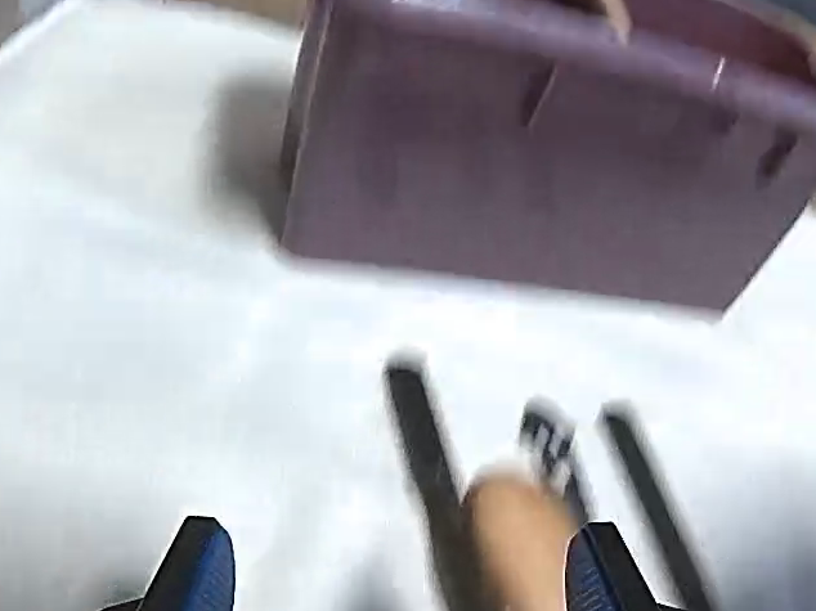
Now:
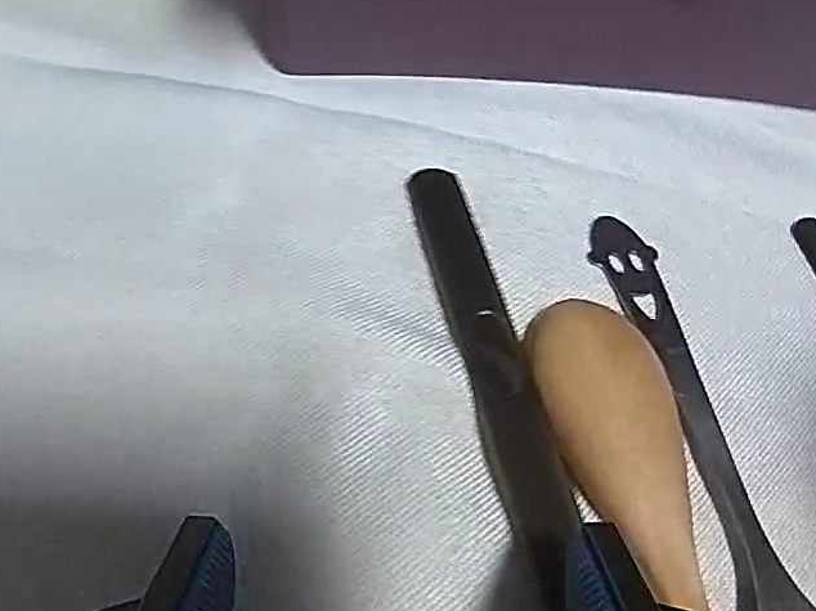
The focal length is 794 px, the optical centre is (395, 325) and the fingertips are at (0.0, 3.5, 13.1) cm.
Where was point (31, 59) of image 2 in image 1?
[82, 214]
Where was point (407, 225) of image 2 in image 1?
[380, 401]
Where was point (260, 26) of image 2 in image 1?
[275, 215]
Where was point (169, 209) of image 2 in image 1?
[187, 365]
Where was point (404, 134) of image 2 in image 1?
[385, 322]
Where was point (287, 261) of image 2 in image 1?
[281, 419]
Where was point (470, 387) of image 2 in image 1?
[423, 528]
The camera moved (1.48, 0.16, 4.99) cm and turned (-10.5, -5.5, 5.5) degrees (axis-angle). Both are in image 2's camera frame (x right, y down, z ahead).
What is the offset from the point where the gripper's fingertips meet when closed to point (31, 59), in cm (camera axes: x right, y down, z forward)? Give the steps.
Match in image 1: (82, 214)
Lens distortion: too large to triangulate
Depth by eye ≈ 19.0 cm
Right of the camera ≈ -9.9 cm
Down from the camera ≈ -7.2 cm
Offset = (right, down, depth) − fingertips = (-9.9, -7.2, 19.0) − (0.0, 3.5, 13.1) = (-9.9, -10.7, 5.9) cm
If I closed now, would that point be between the fingertips? no
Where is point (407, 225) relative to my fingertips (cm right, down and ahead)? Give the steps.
Match in image 1: (380, 401)
Lens distortion: small
Without the rotation = (380, 401) rotated by (10.5, 5.5, -5.5) degrees = (457, 253)
Disparity in x = 457 − 407 = 50 px
Pixels from centre = 457 − 395 = 62 px
Depth = (focal length × move right − pixels from centre × move ahead) ÷ disparity = (794 × 1.48 − 62 × 4.99) ÷ 50 = (1175.12 − 309.38) ÷ 50 = 865.74 ÷ 50 = 17.3 cm
Right of the camera = (x − centre x) × depth ÷ focal length = (407 − 395) × 17.3 ÷ 794 = 0.3 cm
Down from the camera = (y − centre y) × depth ÷ focal length = (225 − 325) × 17.3 ÷ 794 = -2.2 cm
Offset = (right, down, depth) − fingertips = (0.3, -2.2, 17.3) − (0.0, 3.5, 13.1) = (0.3, -5.7, 4.2) cm
If I closed now, would that point be between the fingertips? no
